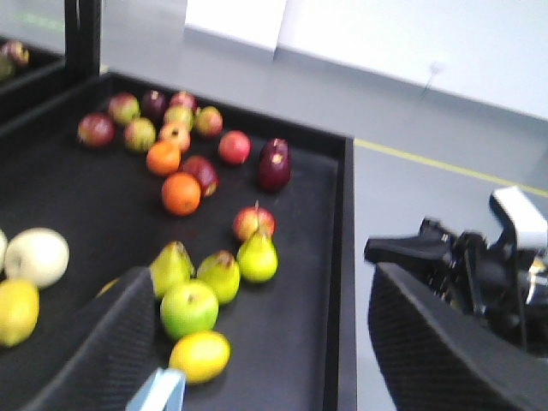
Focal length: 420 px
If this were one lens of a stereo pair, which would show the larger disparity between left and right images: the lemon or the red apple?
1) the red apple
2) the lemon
2

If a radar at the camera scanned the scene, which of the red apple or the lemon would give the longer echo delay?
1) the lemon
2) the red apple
2

